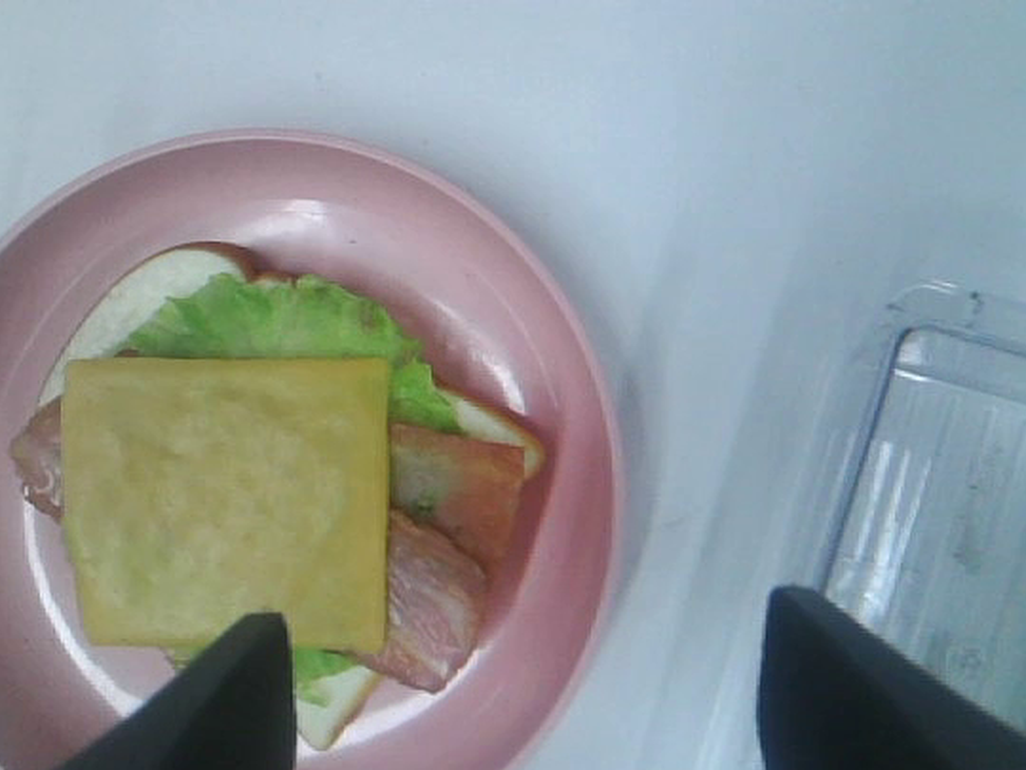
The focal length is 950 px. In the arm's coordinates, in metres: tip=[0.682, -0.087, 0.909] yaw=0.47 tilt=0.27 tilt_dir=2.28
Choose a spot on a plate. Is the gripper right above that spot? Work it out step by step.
Plate: pixel (342, 210)
Spot straight below the gripper: (530, 485)
Offset right in the image ~ -0.057 m
Offset up in the image ~ 0.076 m
Image right, in the arm's axes = (cos(yaw), sin(yaw)) = (cos(0.47), sin(0.47)) = (0.892, 0.453)
Image up, in the arm's axes = (-sin(yaw), cos(yaw)) = (-0.453, 0.892)
Move = offset right * image right + offset up * image up = -0.057 * (0.892, 0.453) + 0.076 * (-0.453, 0.892) = (-0.085, 0.042) m
New position = tip + move = (0.682, -0.087) + (-0.085, 0.042) = (0.597, -0.045) m
Length of the move = sqrt((-0.085)**2 + 0.042**2) = 0.095 m
Lined up (within 0.02 m)? 0.095 >= 0.02, so no
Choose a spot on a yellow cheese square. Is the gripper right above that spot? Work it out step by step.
Yellow cheese square: pixel (228, 483)
Spot straight below the gripper: (530, 485)
Offset right in the image ~ -0.083 m
Offset up in the image ~ -0.002 m
Image right, in the arm's axes = (cos(yaw), sin(yaw)) = (cos(0.47), sin(0.47)) = (0.892, 0.453)
Image up, in the arm's axes = (-sin(yaw), cos(yaw)) = (-0.453, 0.892)
Move = offset right * image right + offset up * image up = -0.083 * (0.892, 0.453) + (-0.002) * (-0.453, 0.892) = (-0.073, -0.039) m
New position = tip + move = (0.682, -0.087) + (-0.073, -0.039) = (0.609, -0.126) m
Length of the move = sqrt((-0.073)**2 + (-0.039)**2) = 0.083 m
Lined up (within 0.02 m)? 0.083 >= 0.02, so no
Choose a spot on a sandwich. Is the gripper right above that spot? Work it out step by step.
Sandwich: pixel (240, 445)
Spot straight below the gripper: (530, 485)
Offset right in the image ~ -0.080 m
Offset up in the image ~ 0.009 m
Image right, in the arm's axes = (cos(yaw), sin(yaw)) = (cos(0.47), sin(0.47)) = (0.892, 0.453)
Image up, in the arm's axes = (-sin(yaw), cos(yaw)) = (-0.453, 0.892)
Move = offset right * image right + offset up * image up = -0.080 * (0.892, 0.453) + 0.009 * (-0.453, 0.892) = (-0.075, -0.028) m
New position = tip + move = (0.682, -0.087) + (-0.075, -0.028) = (0.607, -0.115) m
Length of the move = sqrt((-0.075)**2 + (-0.028)**2) = 0.080 m
Lined up (within 0.02 m)? 0.080 >= 0.02, so no
